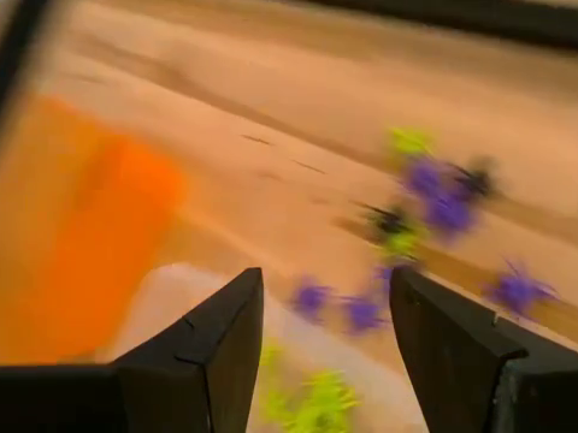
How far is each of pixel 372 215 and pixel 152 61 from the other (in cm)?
24.7

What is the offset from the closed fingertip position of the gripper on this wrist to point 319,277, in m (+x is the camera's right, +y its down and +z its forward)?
(0.007, 0.020, 0.141)

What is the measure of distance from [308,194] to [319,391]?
0.408ft

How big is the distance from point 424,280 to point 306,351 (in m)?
0.168

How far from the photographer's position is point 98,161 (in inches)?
14.02

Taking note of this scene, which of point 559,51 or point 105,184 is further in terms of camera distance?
point 105,184

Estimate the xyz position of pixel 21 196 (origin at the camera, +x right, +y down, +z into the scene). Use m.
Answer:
(-0.272, -0.020, 0.397)

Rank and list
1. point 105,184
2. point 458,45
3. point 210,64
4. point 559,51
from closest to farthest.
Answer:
point 559,51 < point 458,45 < point 210,64 < point 105,184

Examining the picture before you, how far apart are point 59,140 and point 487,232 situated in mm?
387

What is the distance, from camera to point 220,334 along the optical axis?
0.218ft

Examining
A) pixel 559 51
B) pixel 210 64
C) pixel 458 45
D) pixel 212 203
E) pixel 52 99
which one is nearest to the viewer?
pixel 559 51

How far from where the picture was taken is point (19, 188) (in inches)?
15.77

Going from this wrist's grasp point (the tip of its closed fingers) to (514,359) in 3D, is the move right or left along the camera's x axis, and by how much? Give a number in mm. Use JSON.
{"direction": "right", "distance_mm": 22}

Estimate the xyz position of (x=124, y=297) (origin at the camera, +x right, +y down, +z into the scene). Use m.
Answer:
(-0.132, 0.065, 0.315)

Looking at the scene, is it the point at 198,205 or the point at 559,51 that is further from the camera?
the point at 198,205

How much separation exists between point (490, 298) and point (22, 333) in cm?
39.2

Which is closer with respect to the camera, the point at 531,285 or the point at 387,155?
the point at 531,285

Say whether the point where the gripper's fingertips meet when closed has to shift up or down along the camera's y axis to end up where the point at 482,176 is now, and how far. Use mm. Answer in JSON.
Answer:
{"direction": "up", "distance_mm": 41}

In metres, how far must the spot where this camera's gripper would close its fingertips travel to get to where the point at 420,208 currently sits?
0.140

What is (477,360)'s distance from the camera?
0.064 m

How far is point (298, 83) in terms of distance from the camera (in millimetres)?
281

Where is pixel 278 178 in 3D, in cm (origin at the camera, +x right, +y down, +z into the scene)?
(-0.7, -2.7, 27.5)

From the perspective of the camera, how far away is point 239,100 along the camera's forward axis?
301 mm

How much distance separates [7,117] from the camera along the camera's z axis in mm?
433

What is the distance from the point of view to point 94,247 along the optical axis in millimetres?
340

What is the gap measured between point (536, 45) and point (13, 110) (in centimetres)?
49.2

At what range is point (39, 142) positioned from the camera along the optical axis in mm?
401
